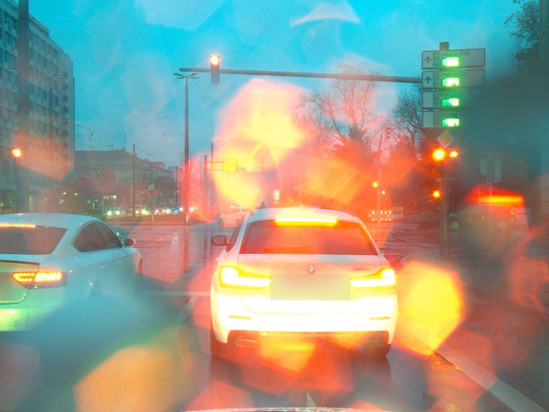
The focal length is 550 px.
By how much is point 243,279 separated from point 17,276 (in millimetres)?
2064

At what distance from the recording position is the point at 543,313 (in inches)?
320

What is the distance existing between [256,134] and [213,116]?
5.70 meters

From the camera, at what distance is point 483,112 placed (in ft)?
53.0

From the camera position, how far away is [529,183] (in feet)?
52.1

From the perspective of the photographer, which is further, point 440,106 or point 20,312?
point 440,106

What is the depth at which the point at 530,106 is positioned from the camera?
1571 cm

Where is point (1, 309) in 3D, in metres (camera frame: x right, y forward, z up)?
(-2.44, 4.94, -0.88)

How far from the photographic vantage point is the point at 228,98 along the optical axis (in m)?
68.3

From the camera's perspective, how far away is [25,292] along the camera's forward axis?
498 centimetres

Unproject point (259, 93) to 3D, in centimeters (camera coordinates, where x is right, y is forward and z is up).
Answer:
(-187, 6828, 1321)

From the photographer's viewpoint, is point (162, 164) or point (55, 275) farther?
point (162, 164)

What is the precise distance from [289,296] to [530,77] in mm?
13586

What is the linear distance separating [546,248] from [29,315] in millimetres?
17004

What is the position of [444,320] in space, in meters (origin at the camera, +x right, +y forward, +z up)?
(1.46, 4.77, -0.93)

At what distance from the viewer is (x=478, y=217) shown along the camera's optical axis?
33.1 m

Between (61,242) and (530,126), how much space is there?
14.1m

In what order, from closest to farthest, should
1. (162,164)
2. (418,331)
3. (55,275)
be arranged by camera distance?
(418,331) → (55,275) → (162,164)

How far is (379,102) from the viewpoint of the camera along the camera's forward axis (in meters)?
16.7

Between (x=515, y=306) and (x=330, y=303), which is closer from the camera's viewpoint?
(x=330, y=303)

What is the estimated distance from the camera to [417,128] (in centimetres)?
1662

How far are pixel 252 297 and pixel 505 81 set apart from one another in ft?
44.7

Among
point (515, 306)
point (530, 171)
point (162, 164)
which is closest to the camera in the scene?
point (515, 306)
